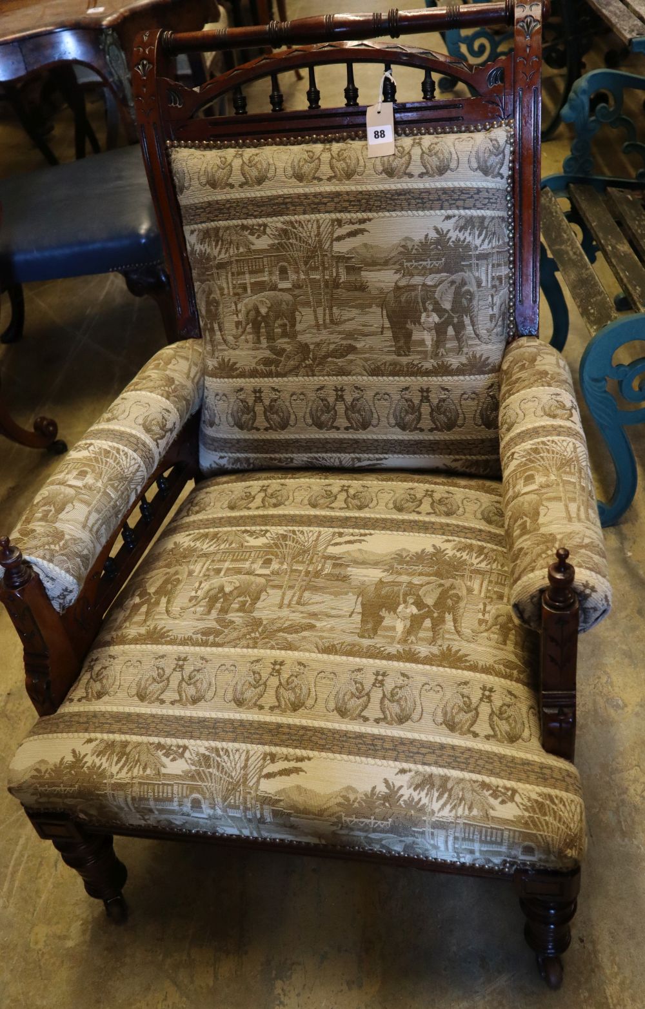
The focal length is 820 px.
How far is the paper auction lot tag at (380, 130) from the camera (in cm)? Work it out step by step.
Endpoints: (379, 102), (381, 156)
Physical size ≈ 7.8 cm
Size in the image = √((381 - 379)² + (156 - 102)²) = 54 px
Depth = focal length × physical size / size in the image = 820 × 7.8 / 54 = 118.4 cm
